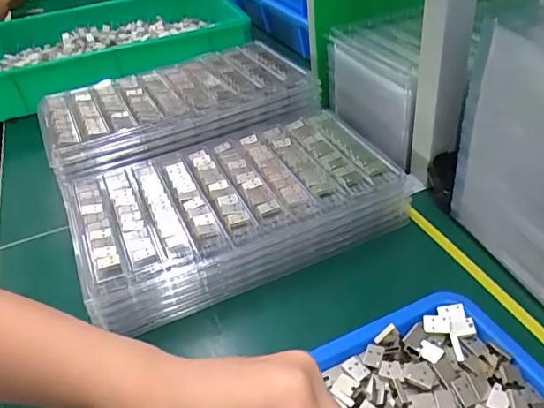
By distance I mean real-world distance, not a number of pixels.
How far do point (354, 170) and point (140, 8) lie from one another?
675 mm

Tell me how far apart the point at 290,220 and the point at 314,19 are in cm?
30.8

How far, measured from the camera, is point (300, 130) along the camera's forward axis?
0.528m

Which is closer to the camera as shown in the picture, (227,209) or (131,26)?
(227,209)

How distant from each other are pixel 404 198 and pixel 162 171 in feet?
0.785

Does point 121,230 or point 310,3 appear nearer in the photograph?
point 121,230

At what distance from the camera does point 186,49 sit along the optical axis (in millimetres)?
765

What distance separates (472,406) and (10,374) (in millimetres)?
275

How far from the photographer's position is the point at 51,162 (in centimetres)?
47.7

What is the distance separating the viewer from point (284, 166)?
0.479 metres

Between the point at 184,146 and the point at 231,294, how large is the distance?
182 mm

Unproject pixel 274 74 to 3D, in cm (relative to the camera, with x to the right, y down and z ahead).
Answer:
(0.2, -14.6, 55.8)

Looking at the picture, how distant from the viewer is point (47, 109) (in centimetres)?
58.6

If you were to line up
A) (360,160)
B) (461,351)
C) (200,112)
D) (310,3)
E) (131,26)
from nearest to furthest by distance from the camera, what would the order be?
1. (461,351)
2. (360,160)
3. (200,112)
4. (310,3)
5. (131,26)

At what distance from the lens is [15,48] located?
88.6 cm

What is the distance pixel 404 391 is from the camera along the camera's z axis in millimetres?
324

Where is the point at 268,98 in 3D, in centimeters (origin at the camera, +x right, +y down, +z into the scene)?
(-0.4, -11.5, 53.7)

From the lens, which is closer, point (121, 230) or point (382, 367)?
point (382, 367)

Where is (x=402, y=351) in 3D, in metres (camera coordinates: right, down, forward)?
(0.090, 0.102, 0.342)

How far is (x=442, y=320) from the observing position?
1.173ft

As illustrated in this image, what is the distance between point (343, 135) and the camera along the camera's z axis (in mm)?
504

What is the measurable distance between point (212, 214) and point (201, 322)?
94 mm

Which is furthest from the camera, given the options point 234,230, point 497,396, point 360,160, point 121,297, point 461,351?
point 360,160
